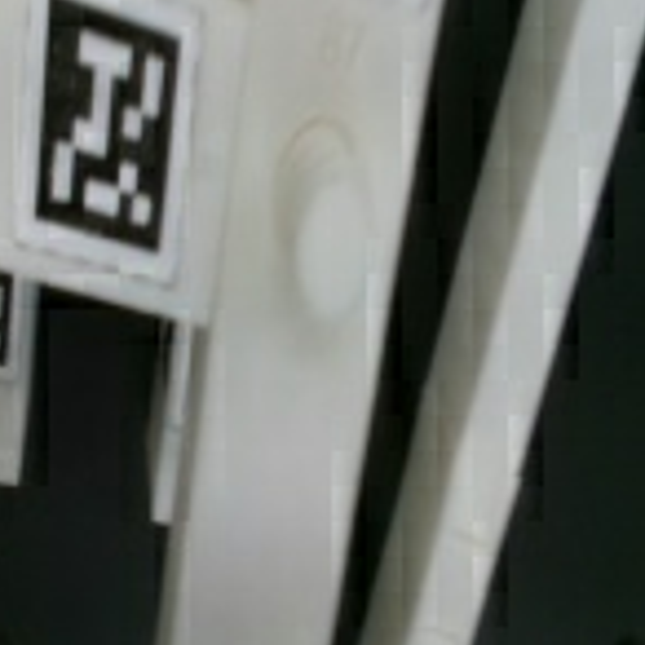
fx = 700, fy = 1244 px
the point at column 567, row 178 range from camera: 20.9 cm.
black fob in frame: No.
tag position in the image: column 112, row 125
